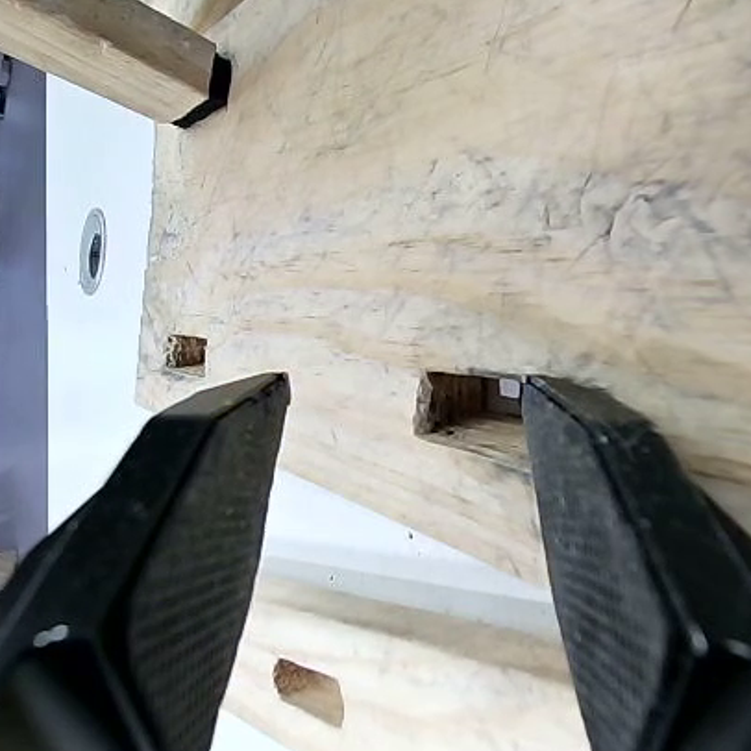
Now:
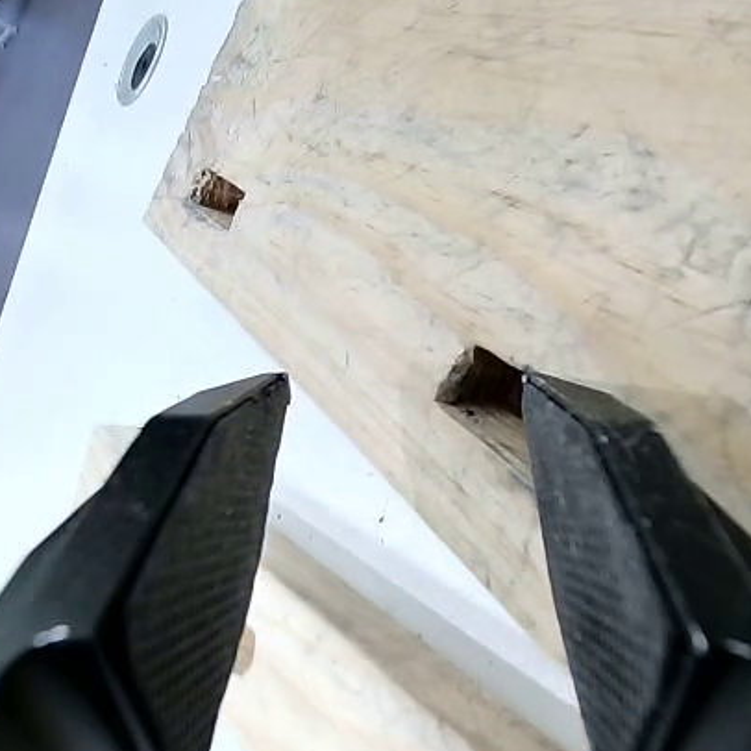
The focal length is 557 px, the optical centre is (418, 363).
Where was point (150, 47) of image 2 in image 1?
[96, 237]
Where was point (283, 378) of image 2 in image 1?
on the gripper
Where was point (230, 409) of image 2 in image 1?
on the gripper
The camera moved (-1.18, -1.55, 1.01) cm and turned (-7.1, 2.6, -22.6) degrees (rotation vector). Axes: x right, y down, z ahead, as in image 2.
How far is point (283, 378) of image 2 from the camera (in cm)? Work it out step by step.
Match in image 1: it moves with the camera, so can't triangulate
Estimated depth ≈ 9.6 cm
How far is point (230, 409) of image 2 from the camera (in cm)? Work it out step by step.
Match in image 1: it moves with the camera, so can't triangulate
Estimated depth ≈ 7.8 cm
